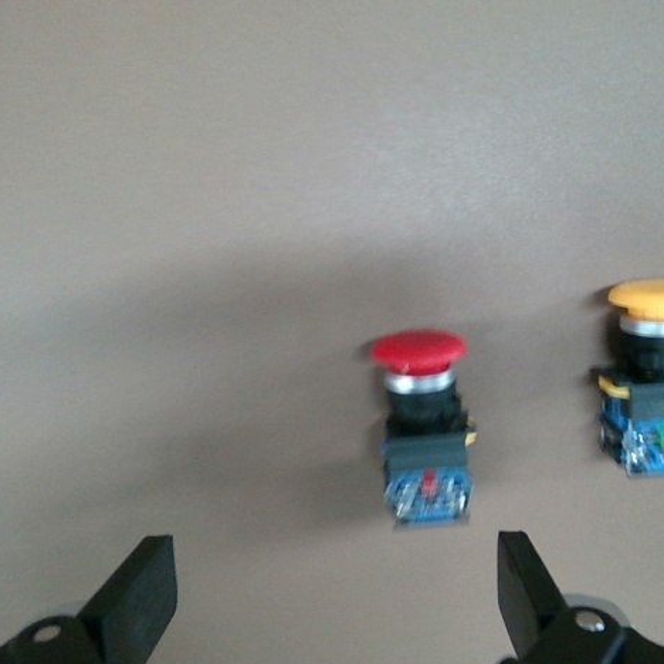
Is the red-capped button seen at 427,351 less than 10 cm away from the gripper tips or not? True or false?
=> True.
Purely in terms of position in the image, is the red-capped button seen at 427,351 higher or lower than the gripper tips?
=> Higher.
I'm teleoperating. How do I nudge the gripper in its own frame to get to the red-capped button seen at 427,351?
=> 3.3 cm right; 5.0 cm up; 6.0 cm forward.
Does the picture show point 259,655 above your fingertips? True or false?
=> False.
